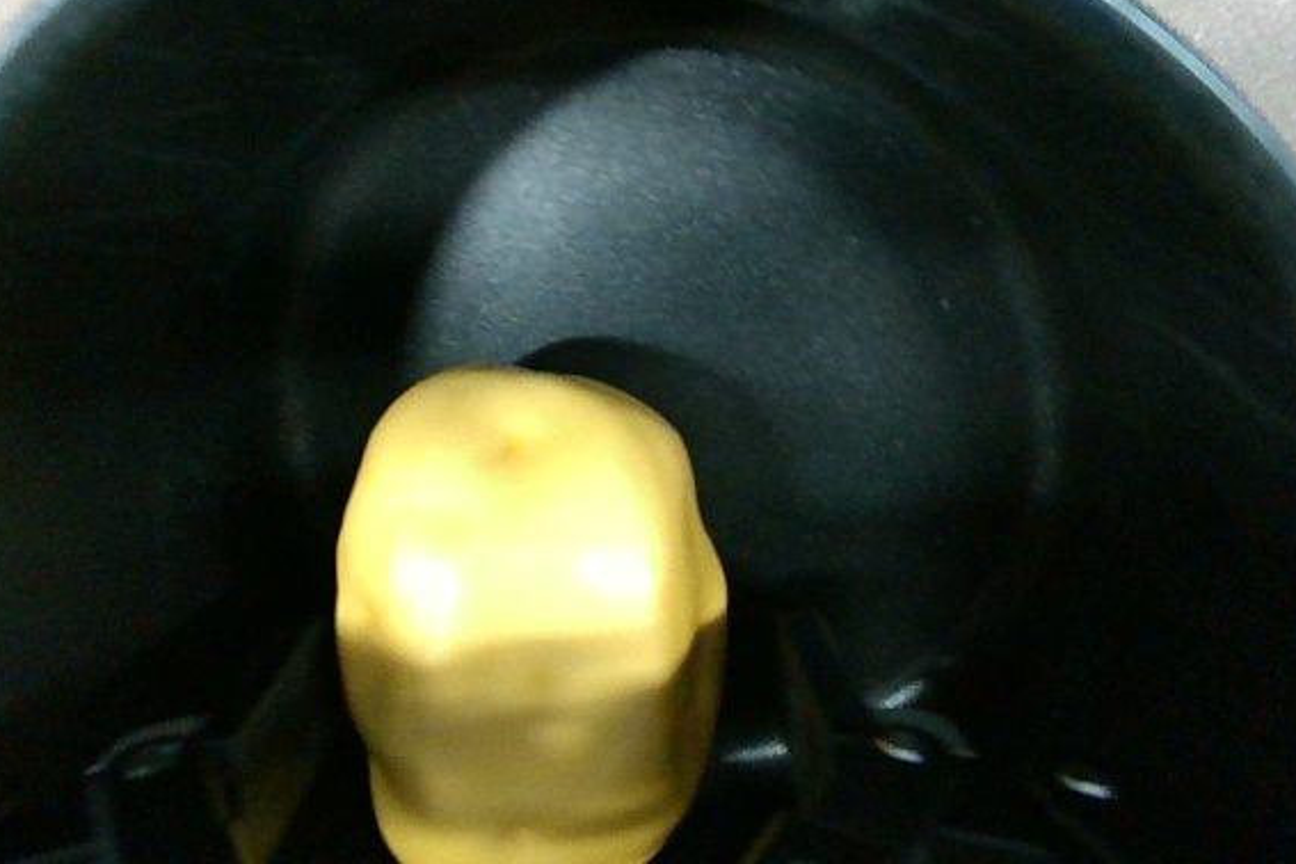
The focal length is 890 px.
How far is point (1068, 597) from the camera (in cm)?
14.8
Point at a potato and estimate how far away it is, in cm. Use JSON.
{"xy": [526, 613], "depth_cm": 12.4}
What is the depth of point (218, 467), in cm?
15.7
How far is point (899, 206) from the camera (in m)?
0.155
